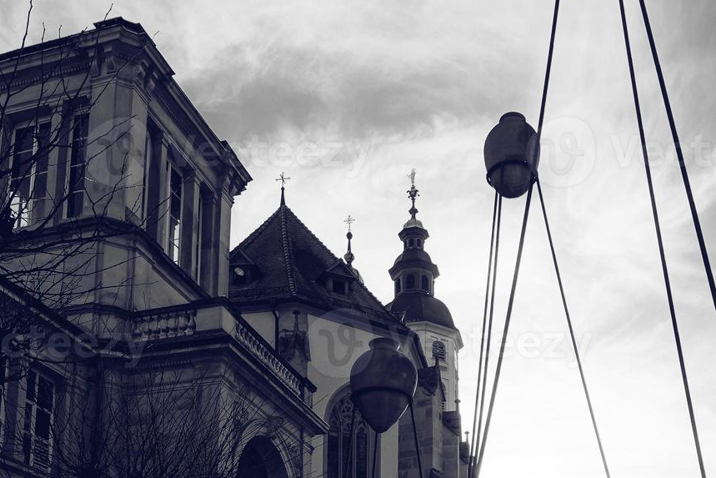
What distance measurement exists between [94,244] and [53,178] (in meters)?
2.79

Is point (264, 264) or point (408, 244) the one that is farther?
point (408, 244)

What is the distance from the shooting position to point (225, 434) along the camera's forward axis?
2137 cm

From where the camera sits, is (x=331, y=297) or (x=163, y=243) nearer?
(x=163, y=243)

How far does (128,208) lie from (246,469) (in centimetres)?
726

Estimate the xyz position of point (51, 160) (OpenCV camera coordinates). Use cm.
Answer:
(-748, -192, 2703)

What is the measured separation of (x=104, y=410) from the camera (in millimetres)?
22112

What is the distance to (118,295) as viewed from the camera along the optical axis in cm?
2563

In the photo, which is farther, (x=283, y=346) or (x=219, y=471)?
(x=283, y=346)

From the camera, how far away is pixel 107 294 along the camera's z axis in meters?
25.3

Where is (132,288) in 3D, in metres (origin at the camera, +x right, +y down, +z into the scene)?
(-5.24, 1.13, 25.91)

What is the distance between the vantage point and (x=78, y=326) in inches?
957

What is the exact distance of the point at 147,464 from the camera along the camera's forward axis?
1812cm

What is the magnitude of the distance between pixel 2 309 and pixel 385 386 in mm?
4972

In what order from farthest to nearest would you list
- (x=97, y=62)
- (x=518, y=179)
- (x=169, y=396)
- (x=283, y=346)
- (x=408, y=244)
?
(x=408, y=244) → (x=283, y=346) → (x=97, y=62) → (x=169, y=396) → (x=518, y=179)

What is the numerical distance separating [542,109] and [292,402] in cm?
2227

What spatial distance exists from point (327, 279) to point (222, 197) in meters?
10.5

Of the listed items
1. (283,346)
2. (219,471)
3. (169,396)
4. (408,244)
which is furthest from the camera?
(408,244)

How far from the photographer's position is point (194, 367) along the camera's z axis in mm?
23999

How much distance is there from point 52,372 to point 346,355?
18945mm

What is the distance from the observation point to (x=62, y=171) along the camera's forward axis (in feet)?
86.8

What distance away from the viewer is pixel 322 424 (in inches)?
1196

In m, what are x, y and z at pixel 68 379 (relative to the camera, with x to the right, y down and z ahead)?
(-5.84, 2.82, 22.64)
